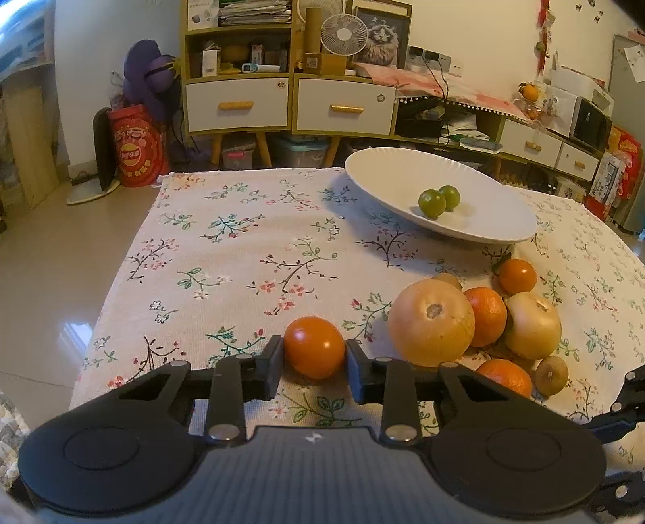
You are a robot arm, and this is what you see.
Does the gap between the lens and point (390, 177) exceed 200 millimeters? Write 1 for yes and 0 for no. 1
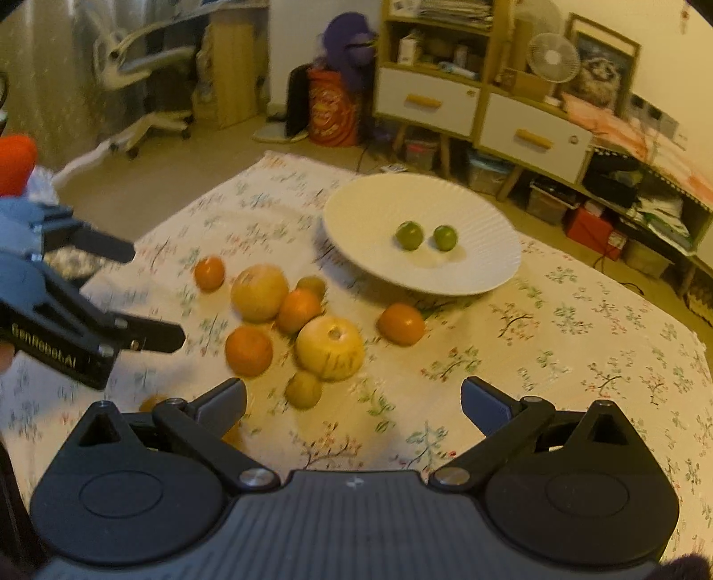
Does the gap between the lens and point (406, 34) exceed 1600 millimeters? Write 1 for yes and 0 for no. 0
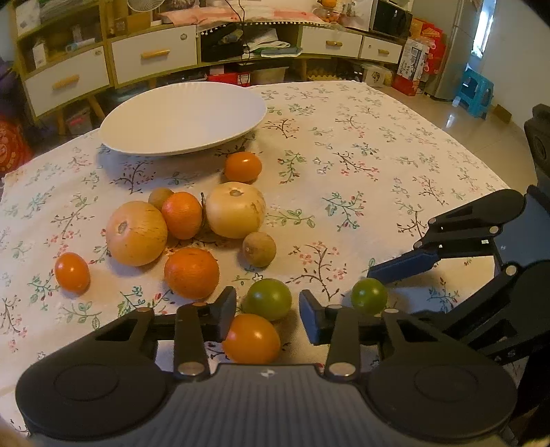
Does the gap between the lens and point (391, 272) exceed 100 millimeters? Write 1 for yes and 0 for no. 1
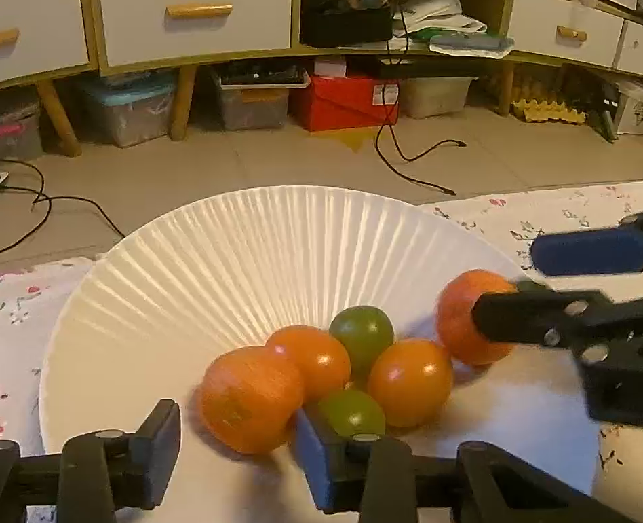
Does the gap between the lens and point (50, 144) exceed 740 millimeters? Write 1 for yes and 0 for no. 1
